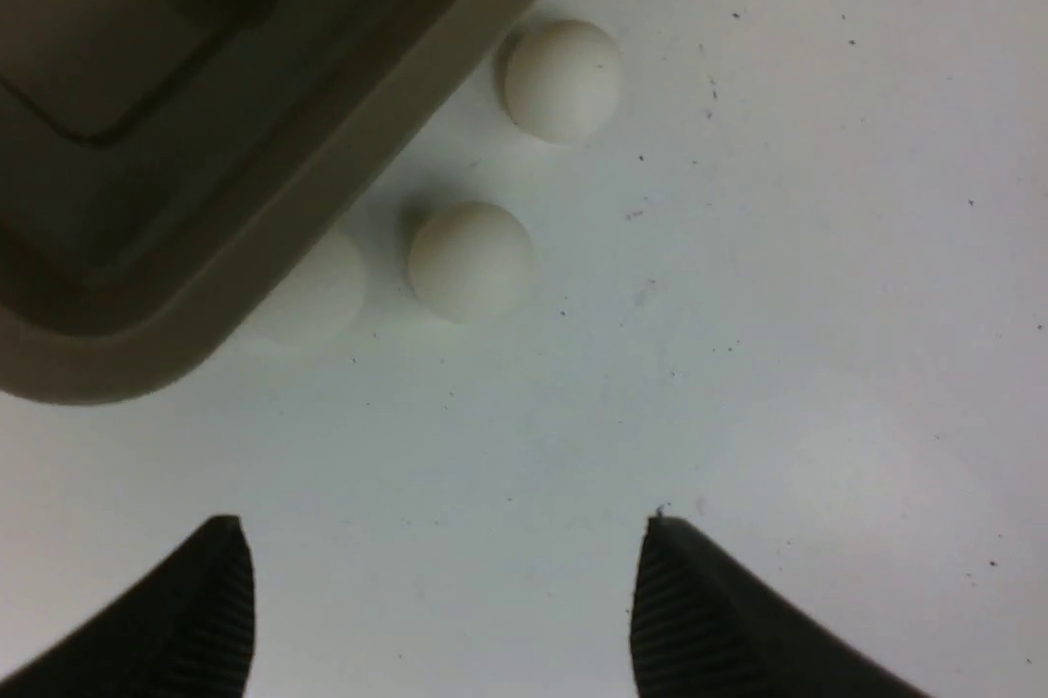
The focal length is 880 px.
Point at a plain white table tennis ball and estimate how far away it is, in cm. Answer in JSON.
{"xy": [565, 73], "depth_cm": 28.1}
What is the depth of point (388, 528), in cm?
28.0
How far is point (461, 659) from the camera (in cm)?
28.2
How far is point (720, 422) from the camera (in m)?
0.332
